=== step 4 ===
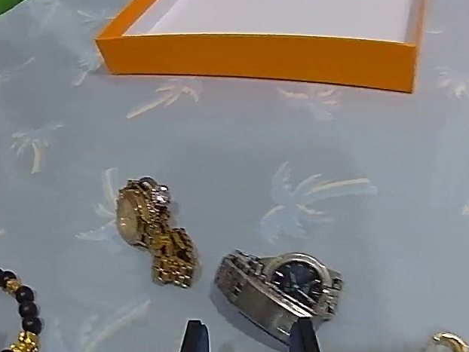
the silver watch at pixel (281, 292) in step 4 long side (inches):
1.6
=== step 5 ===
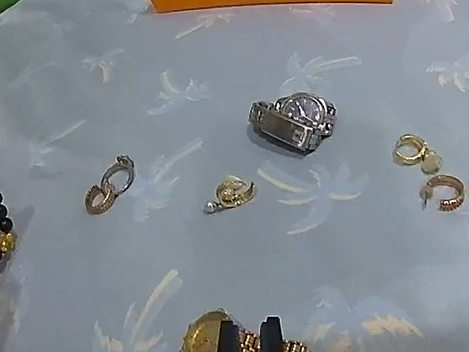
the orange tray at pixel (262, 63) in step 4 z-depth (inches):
9.9
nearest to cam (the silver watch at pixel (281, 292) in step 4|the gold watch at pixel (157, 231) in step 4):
silver watch
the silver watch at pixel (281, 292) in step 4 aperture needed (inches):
1.1
